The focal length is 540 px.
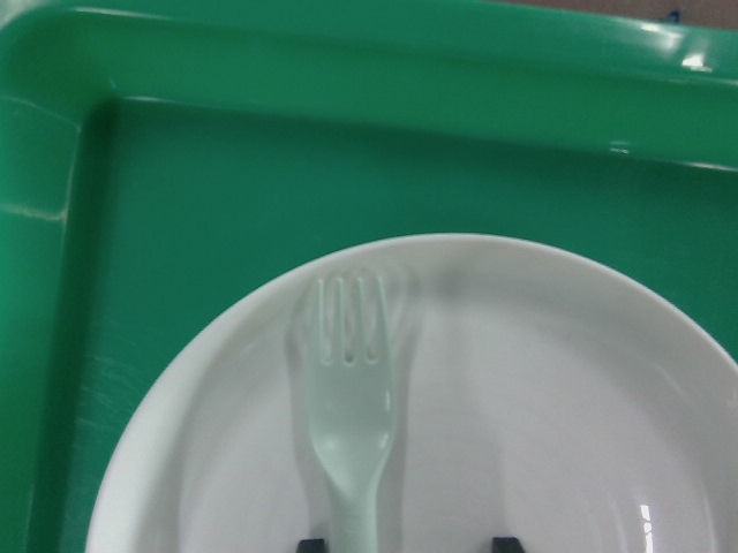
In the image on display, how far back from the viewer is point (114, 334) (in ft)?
0.52

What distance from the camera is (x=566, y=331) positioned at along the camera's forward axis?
0.503ft

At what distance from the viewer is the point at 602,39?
0.414ft

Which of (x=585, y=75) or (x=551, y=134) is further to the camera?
(x=551, y=134)

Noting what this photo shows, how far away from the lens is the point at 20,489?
5.97 inches

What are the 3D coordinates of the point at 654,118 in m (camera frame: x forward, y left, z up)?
(0.140, -0.075, 0.042)

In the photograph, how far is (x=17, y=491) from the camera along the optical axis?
0.15 meters

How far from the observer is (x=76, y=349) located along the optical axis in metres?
0.16

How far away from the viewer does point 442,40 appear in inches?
5.03

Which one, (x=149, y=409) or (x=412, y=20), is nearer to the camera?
(x=412, y=20)

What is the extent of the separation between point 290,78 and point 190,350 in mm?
79

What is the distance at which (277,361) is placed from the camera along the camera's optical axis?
153mm

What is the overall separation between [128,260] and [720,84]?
16.4cm

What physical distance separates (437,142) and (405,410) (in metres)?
0.08

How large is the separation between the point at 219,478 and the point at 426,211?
0.321 feet

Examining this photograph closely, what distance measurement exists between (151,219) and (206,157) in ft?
0.08

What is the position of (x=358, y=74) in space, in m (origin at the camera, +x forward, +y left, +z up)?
(0.139, 0.003, 0.053)

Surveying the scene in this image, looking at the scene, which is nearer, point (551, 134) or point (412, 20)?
point (412, 20)

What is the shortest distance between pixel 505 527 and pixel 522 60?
12.5 cm

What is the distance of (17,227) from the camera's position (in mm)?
145

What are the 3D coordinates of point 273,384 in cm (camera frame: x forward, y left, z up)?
(15.4, 2.7, -3.0)
